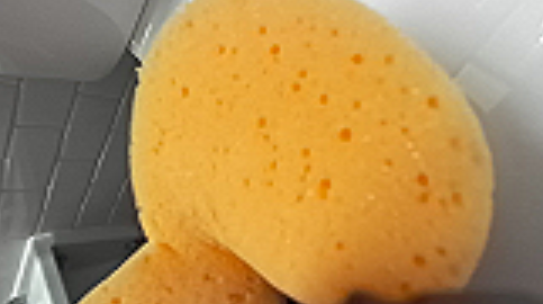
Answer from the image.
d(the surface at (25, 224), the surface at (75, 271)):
17.6 cm.
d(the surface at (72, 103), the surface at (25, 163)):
15.6 cm.
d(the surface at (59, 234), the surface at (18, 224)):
9.4 cm.
